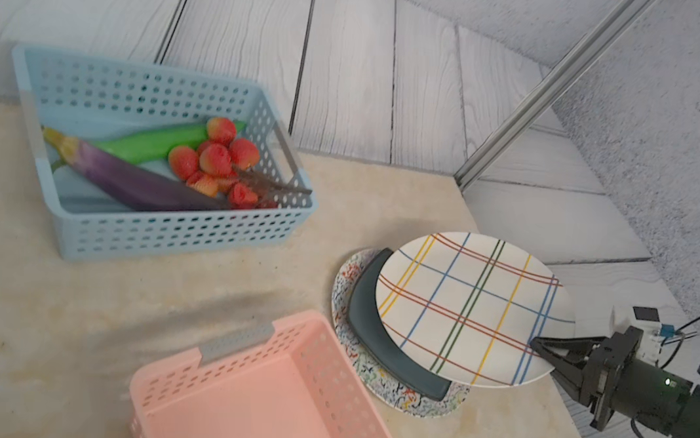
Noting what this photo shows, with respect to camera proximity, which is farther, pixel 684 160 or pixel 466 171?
pixel 466 171

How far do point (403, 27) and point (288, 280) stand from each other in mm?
372

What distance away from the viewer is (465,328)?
0.561 m

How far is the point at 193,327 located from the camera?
1.518 feet

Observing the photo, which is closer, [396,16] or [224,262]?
[224,262]

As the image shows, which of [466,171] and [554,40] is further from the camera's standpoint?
[466,171]

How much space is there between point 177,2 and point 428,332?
46.8cm

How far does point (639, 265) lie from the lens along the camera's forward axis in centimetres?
74.6

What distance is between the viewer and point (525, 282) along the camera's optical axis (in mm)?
608

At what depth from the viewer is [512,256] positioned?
2.081 feet

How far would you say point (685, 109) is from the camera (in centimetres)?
71.3

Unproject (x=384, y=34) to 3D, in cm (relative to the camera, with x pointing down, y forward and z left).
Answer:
(-23.7, 66.0, -4.7)

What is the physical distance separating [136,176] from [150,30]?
161mm

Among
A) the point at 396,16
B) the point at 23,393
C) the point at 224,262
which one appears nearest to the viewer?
the point at 23,393

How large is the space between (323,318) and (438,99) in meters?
0.474

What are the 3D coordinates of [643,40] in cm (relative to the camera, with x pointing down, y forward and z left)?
(-25.7, 76.4, -46.2)

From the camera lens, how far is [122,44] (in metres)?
0.519

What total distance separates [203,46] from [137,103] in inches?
4.16

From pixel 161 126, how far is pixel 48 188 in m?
0.227

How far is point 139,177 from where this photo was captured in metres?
0.489

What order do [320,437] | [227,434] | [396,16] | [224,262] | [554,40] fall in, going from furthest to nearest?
[554,40] > [396,16] > [224,262] > [320,437] > [227,434]

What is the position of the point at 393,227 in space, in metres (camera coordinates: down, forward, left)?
(0.019, 0.763, -0.074)

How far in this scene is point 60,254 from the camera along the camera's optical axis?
1.401 ft
